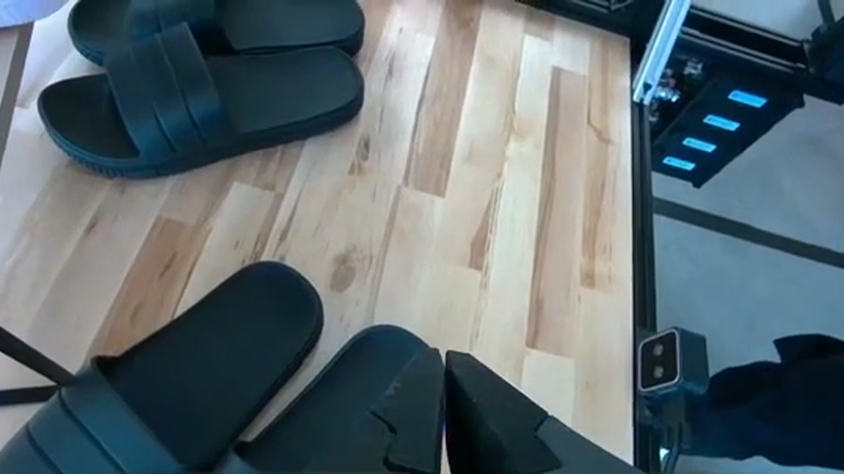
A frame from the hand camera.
Reading the camera's view from left to right, is the gripper reached after the black slide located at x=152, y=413? yes
To push the textured footbed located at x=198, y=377 off the nearer of the photo's left and right edges, which side of it do I poke, right or left? right
